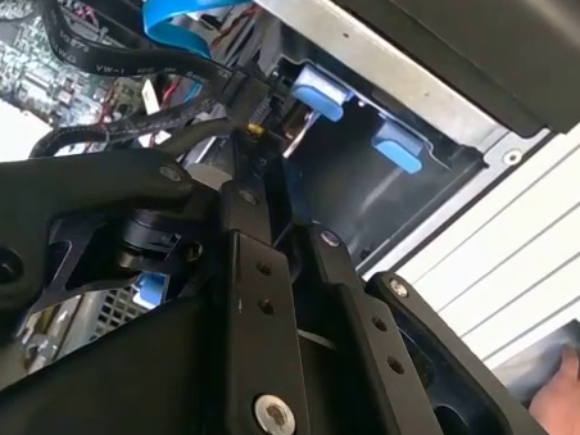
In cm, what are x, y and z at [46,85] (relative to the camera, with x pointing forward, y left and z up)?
(28.7, 14.5, 7.9)

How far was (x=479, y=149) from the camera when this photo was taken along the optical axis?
0.149 m

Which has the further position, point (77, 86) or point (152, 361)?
point (77, 86)

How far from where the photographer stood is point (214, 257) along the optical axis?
0.102 m

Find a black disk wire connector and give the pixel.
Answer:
(252, 122)

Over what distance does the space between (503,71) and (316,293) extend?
75mm

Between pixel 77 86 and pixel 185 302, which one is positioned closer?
pixel 185 302

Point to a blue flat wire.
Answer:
(195, 7)

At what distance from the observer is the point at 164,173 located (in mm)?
109

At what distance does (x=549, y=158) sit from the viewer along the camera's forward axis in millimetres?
343

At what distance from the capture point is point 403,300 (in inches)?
4.76

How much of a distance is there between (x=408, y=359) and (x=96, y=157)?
2.79 inches

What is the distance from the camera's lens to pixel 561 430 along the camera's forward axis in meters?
0.689

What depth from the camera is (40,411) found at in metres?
0.059

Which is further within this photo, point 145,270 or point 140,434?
point 145,270

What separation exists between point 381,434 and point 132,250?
6.2cm

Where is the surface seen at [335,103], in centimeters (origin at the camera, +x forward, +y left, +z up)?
(14.6, -1.3, 3.3)

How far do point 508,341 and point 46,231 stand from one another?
1.495 feet

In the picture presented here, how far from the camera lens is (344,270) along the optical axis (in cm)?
12.0
